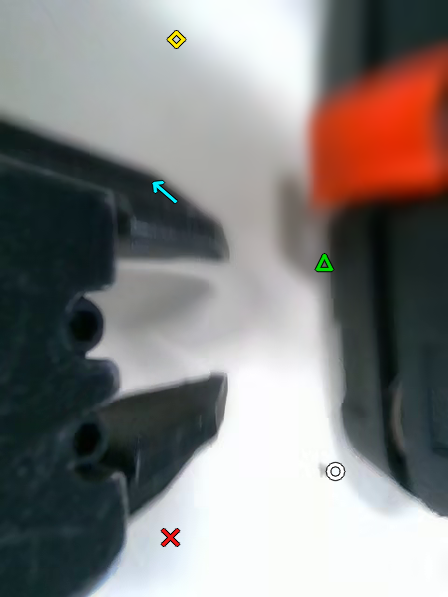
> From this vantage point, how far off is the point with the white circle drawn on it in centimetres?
15.2 centimeters, roughly.
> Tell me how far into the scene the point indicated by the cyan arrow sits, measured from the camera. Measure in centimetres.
The depth is 6.9 centimeters.
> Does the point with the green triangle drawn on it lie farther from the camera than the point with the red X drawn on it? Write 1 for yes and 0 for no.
1
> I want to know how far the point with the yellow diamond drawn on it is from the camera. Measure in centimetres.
Approximately 12.1 centimeters.
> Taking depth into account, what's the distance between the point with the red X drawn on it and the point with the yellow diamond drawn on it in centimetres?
I'd say 16.8 centimeters.
